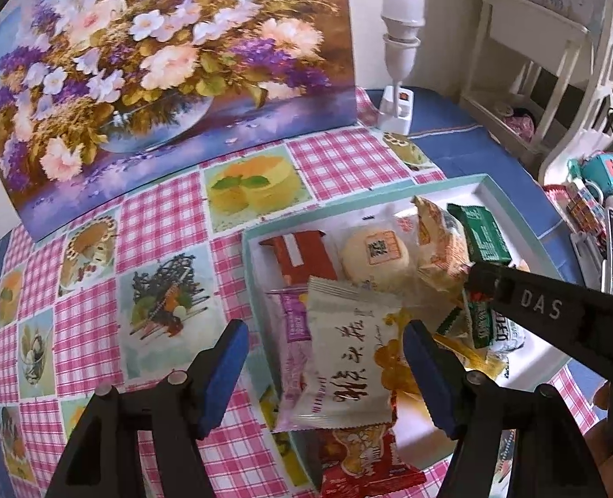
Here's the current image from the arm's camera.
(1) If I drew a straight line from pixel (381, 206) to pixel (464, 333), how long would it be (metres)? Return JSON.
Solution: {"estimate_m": 0.148}
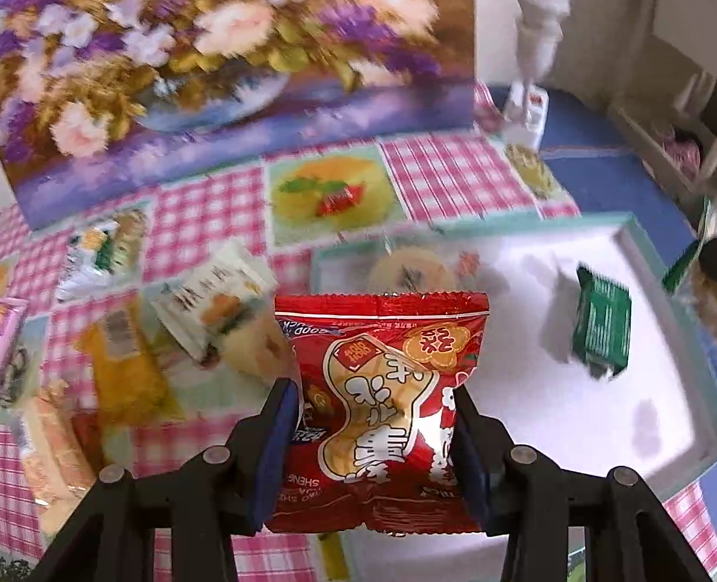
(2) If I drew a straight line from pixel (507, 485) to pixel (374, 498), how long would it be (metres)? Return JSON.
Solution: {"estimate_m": 0.040}
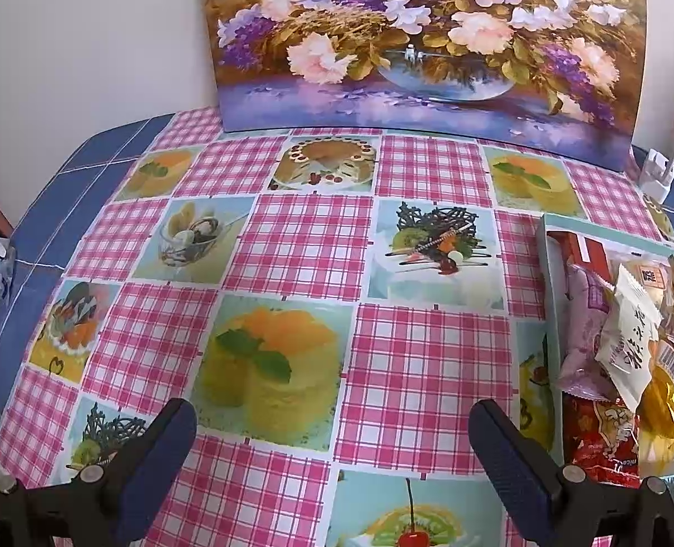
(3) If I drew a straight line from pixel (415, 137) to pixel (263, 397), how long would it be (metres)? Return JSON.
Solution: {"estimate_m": 0.354}
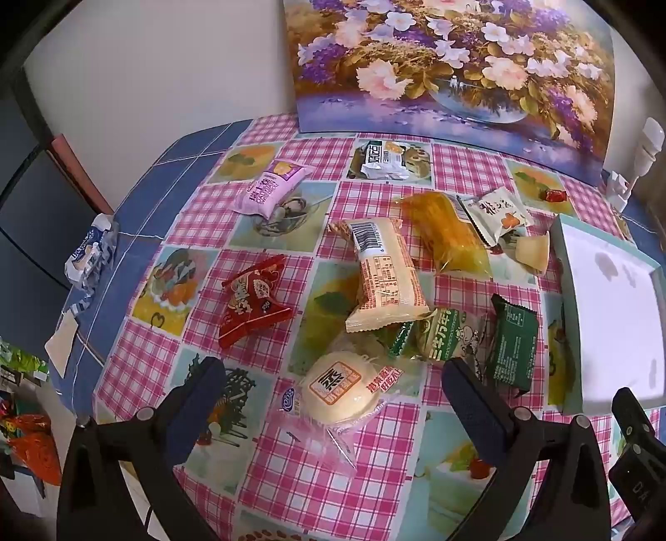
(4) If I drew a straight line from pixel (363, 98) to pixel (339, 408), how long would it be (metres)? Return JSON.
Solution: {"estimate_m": 0.432}
